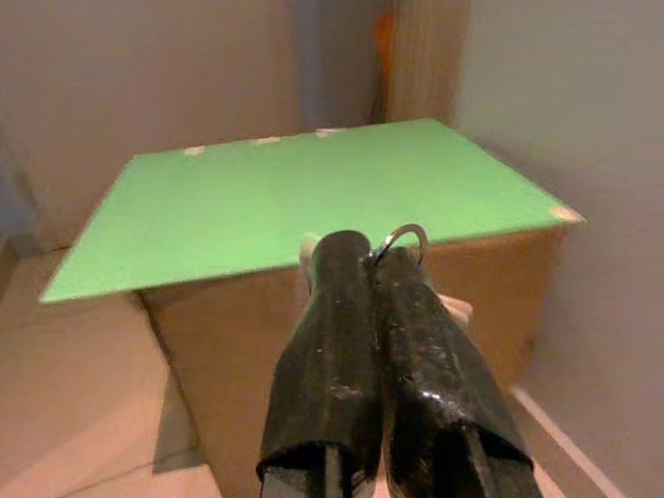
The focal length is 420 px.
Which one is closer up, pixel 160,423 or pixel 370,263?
pixel 370,263
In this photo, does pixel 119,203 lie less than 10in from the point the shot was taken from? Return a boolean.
false
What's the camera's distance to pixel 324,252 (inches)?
3.6in
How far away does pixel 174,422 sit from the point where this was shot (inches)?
33.1in
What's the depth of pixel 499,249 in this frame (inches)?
19.0in
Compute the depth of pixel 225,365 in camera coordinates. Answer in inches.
18.6in
